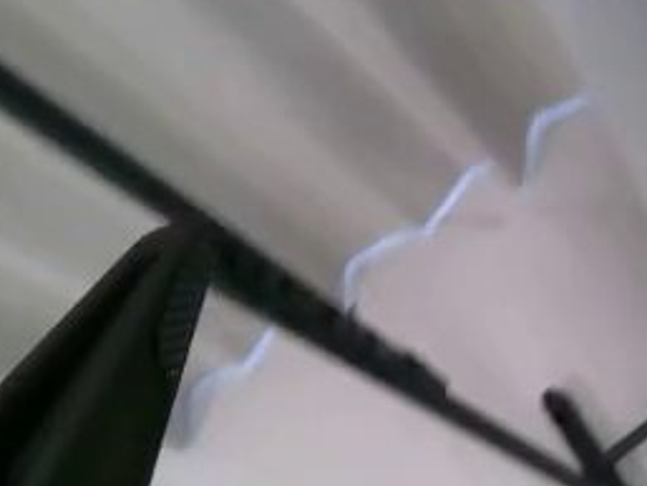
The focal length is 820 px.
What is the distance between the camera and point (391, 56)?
116.9 centimetres

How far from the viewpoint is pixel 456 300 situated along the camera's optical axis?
1.333 m

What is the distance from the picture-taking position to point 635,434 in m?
1.024

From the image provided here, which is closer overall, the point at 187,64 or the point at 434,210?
the point at 187,64

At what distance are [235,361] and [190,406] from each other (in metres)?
0.122

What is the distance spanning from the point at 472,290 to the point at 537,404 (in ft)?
0.801

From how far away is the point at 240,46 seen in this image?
109.9 cm

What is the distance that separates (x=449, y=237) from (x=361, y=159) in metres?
0.247

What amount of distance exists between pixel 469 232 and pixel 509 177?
117mm

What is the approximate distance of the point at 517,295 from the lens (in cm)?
126.3

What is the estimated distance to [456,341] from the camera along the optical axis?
4.235 ft

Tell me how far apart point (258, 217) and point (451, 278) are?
33.8cm

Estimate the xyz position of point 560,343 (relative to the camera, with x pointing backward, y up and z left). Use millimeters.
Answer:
(-1170, -150, -351)

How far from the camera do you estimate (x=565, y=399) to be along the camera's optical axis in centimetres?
110.5

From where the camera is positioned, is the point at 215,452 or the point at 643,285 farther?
the point at 215,452

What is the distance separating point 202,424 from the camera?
1552 mm

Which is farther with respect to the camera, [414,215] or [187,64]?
[414,215]

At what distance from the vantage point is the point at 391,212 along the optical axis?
1.364 metres

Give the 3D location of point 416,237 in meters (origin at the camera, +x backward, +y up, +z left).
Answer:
(-1.433, 0.008, -0.167)

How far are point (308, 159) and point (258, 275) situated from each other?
73.4 cm

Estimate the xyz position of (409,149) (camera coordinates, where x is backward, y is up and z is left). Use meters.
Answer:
(-1.287, 0.146, -0.138)
